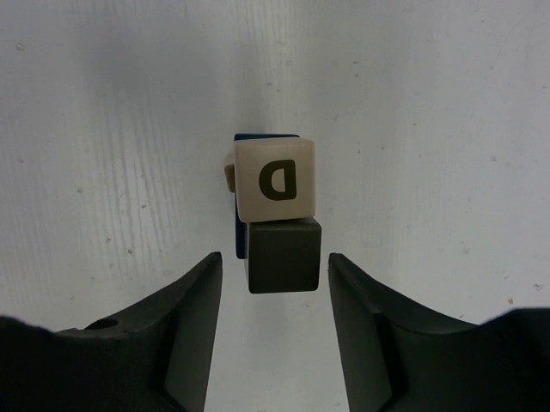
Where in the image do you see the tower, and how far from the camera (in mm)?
(275,206), 133 mm

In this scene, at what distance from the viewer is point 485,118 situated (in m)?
0.244

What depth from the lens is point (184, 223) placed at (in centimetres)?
22.8

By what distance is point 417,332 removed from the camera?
5.4 cm

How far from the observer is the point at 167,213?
22.4 centimetres

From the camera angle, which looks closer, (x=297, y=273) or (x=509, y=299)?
(x=297, y=273)

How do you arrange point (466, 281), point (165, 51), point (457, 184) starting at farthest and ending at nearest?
point (466, 281), point (457, 184), point (165, 51)

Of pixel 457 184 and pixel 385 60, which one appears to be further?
pixel 457 184

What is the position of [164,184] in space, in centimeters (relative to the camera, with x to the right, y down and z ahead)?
(-7.7, -1.8, 22.0)

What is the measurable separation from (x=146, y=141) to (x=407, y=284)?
0.714 feet

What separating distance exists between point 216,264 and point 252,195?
0.030m

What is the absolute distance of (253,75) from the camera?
8.40 inches

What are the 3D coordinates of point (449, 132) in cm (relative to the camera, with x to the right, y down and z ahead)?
(12.1, -5.7, 24.2)

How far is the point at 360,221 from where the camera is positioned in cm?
24.7

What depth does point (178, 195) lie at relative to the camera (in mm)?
223

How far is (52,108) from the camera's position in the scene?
0.200 m

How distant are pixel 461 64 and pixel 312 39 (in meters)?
0.108

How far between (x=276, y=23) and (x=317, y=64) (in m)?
0.036
